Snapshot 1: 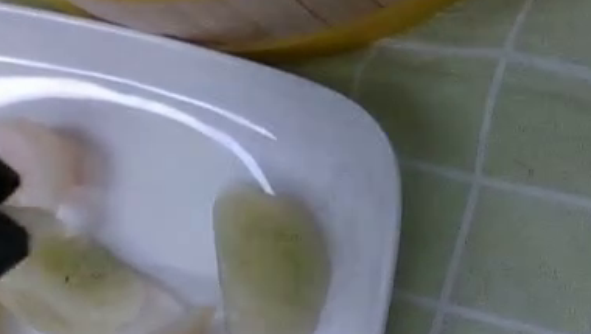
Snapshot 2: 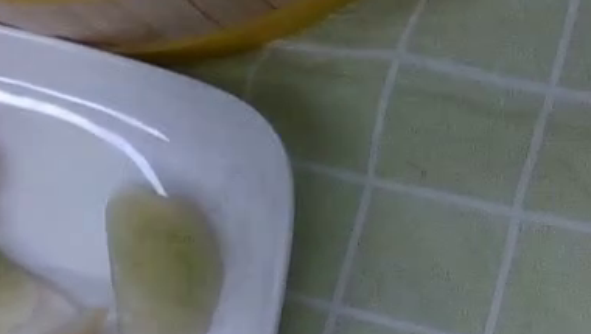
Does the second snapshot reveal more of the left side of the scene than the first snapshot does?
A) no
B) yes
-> A
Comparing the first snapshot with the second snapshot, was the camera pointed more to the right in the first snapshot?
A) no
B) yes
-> A
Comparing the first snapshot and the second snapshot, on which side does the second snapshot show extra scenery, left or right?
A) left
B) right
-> B
